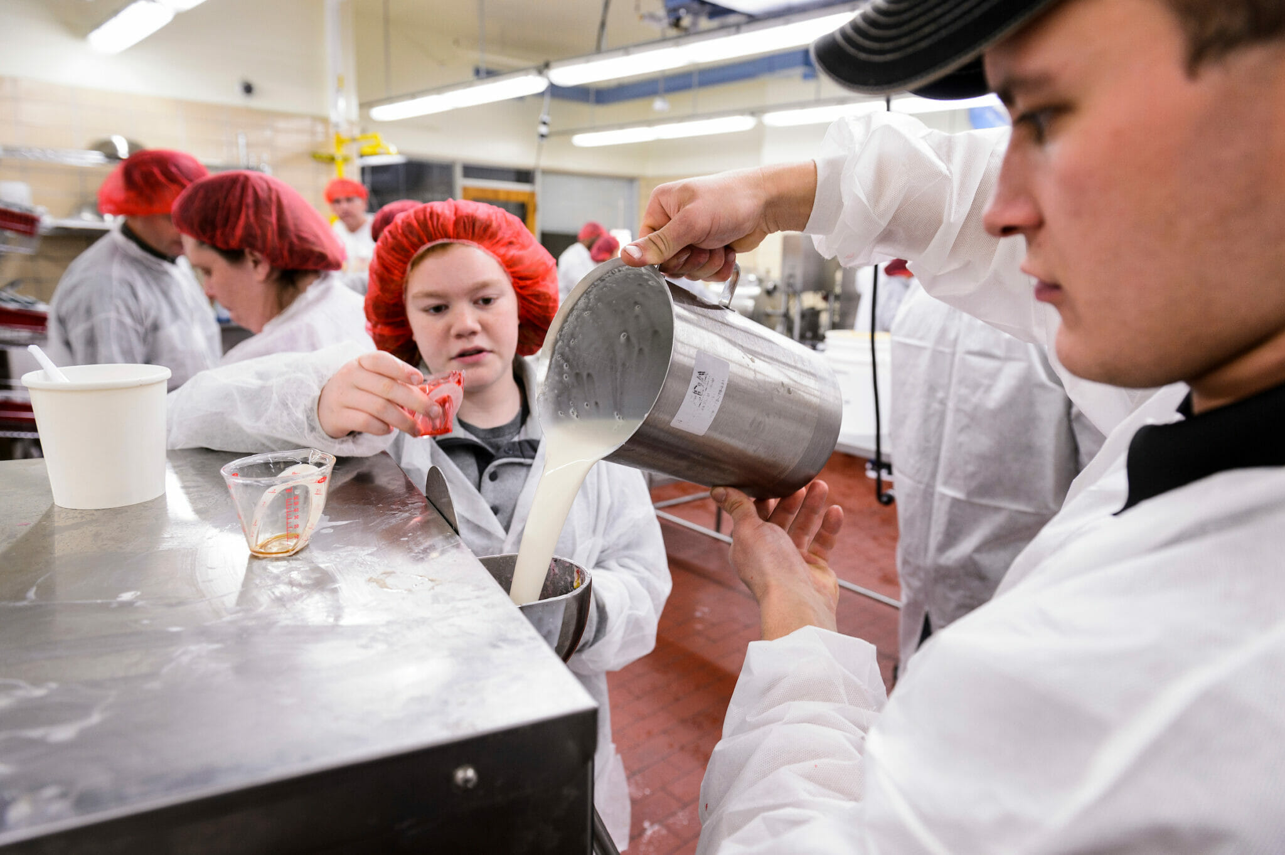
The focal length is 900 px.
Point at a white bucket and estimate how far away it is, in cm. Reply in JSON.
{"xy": [101, 433], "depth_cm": 95.9}
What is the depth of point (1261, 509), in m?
0.544
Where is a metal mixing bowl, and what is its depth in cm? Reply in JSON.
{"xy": [553, 600], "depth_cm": 85.1}
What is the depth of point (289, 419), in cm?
120.6
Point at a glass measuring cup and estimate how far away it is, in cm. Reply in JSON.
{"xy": [279, 497], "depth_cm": 84.9}
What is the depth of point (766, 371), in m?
1.048
